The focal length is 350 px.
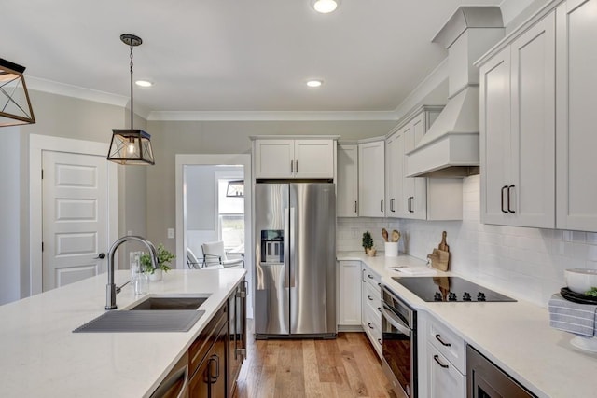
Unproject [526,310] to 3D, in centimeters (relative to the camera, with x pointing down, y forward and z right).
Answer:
(59, 182, 120)

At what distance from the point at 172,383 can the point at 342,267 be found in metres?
2.79

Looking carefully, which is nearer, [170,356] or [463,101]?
[170,356]

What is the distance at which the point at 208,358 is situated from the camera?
177cm

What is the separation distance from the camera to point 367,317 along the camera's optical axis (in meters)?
3.61

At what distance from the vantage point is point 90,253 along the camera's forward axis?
3646 millimetres

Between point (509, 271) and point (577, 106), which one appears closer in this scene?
point (577, 106)

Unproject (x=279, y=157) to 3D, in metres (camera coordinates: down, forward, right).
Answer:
(-0.46, 3.91, -0.22)

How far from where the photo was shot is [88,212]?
11.9ft

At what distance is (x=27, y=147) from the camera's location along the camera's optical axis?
10.6 feet

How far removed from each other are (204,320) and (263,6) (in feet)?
5.91

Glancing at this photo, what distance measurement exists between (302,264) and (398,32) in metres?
2.38

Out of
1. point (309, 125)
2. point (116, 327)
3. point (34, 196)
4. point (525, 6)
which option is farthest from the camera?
point (309, 125)

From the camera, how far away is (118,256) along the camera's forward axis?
384 cm

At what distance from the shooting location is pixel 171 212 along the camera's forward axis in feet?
14.4

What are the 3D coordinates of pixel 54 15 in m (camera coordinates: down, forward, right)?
(-1.15, 2.18, -1.53)

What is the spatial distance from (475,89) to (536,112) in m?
0.75

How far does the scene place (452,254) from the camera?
115 inches

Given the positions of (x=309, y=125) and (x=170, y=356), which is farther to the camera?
(x=309, y=125)

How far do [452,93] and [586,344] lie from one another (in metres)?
1.68

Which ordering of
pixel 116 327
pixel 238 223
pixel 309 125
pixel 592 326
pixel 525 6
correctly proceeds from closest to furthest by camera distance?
pixel 592 326 < pixel 116 327 < pixel 525 6 < pixel 309 125 < pixel 238 223

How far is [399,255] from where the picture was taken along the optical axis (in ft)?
12.9

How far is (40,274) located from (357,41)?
351cm
